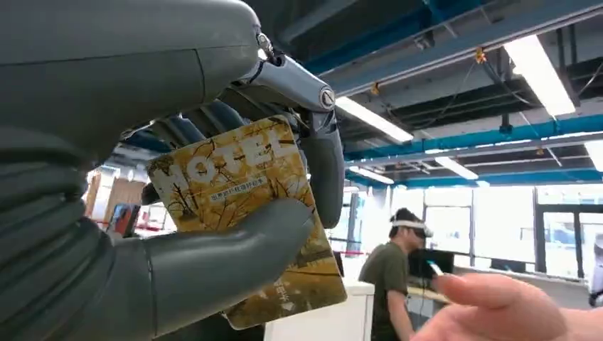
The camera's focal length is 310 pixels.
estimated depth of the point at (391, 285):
5.1 feet
